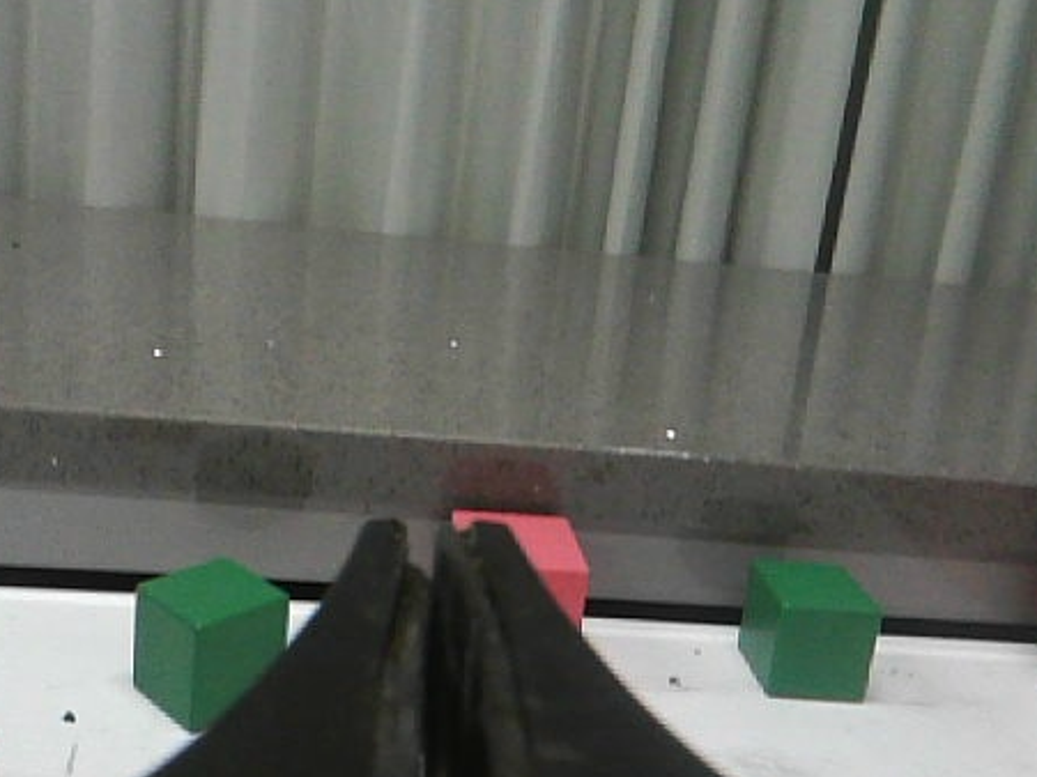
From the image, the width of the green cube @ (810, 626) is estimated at 2.6in.
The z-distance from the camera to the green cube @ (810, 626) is 21.2in.
